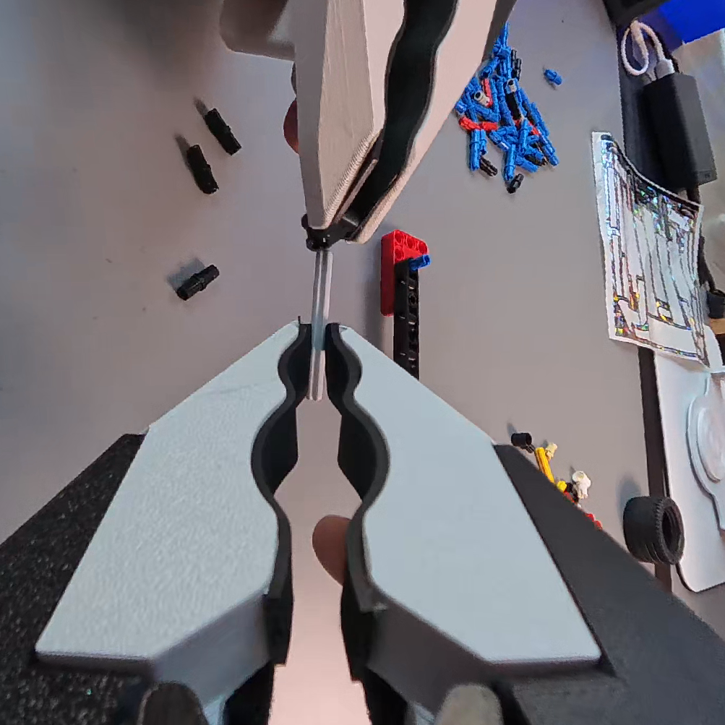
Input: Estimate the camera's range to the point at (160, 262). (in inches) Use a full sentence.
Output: The point at (160, 262) is at a depth of 7 in.
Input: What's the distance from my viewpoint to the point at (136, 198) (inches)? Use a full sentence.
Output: The point at (136, 198) has a depth from the camera of 7 in.
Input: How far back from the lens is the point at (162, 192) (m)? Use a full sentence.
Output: The range from the camera to the point at (162, 192) is 0.19 m.
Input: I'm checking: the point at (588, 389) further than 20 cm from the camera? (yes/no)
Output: yes
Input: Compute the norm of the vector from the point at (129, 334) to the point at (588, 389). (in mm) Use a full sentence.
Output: The actual distance between the point at (129, 334) and the point at (588, 389) is close to 306 mm.
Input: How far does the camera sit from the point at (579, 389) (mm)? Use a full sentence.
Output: The distance between the lens and the point at (579, 389) is 381 mm.
